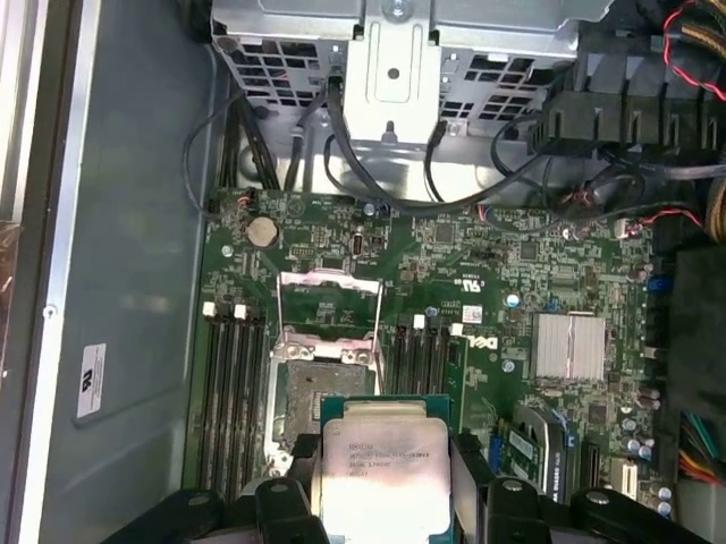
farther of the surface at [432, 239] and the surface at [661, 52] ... The surface at [432, 239].
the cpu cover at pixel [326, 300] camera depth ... 30.4 cm.
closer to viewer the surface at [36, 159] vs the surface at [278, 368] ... The surface at [36, 159].
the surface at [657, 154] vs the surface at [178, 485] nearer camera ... The surface at [657, 154].
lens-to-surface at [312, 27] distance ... 23.4 cm.
